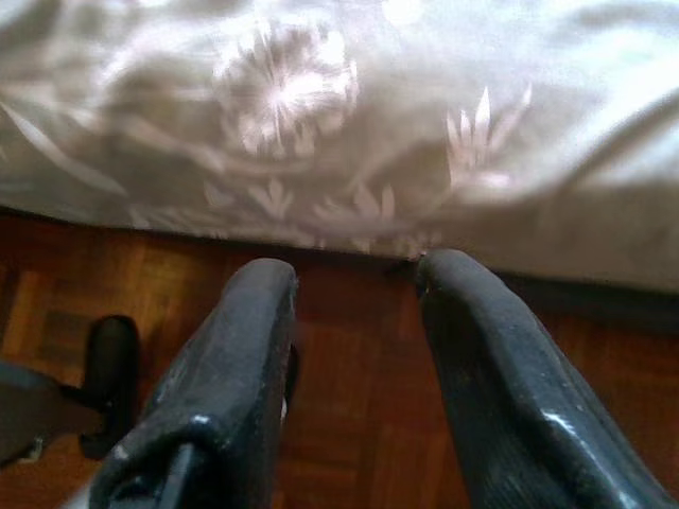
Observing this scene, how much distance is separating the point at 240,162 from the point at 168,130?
0.050m

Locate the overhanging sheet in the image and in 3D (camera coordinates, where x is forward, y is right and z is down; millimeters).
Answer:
(317,117), at (272, -12, -86)

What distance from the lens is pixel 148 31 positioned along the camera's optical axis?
256 millimetres

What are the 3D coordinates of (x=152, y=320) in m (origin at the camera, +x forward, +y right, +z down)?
(0.672, -0.293, 0.111)

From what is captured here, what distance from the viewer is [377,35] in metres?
0.265

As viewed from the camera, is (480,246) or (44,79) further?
(480,246)

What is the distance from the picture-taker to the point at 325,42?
0.264 metres

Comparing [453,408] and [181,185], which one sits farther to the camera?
[181,185]

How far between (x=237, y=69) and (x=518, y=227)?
230 millimetres

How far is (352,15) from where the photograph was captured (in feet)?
0.870

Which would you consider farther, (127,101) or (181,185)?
(181,185)

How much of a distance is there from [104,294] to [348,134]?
56.6cm

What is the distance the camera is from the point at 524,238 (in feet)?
1.102

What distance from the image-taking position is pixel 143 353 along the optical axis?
66.9 centimetres

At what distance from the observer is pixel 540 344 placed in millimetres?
63

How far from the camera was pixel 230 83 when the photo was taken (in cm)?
26.2

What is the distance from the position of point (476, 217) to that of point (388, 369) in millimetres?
438

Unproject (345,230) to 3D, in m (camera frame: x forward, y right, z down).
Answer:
(0.354, 0.007, -0.017)
